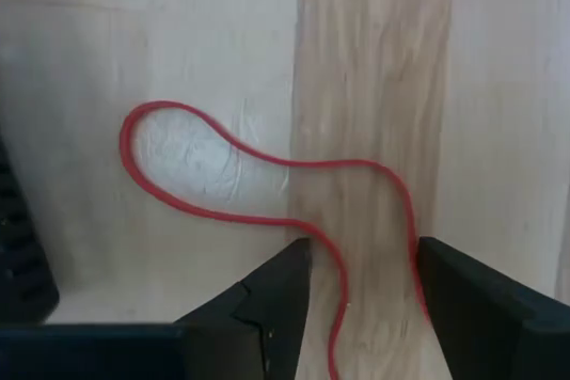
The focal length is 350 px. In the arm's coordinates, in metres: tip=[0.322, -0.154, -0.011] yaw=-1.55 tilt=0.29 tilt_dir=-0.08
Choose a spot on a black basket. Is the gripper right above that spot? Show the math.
Black basket: pixel (25, 288)
Where the gripper would land: (368, 251)
Offset right in the picture: about -0.098 m
Offset up in the picture: about -0.007 m
Picture right, in the arm's axes = (cos(yaw), sin(yaw)) = (cos(-1.55), sin(-1.55)) = (0.021, -1.000)
Picture up, in the arm's axes = (-sin(yaw), cos(yaw)) = (1.000, 0.021)
Move = offset right * picture right + offset up * picture up = -0.098 * (0.021, -1.000) + (-0.007) * (1.000, 0.021) = (-0.009, 0.098) m
Target = tip + move = (0.322, -0.154) + (-0.009, 0.098) = (0.313, -0.056) m
Distance to move = sqrt((-0.009)^2 + 0.098^2) = 0.098 m
Lined up (within 0.02 m)? 0.098 >= 0.02, so no
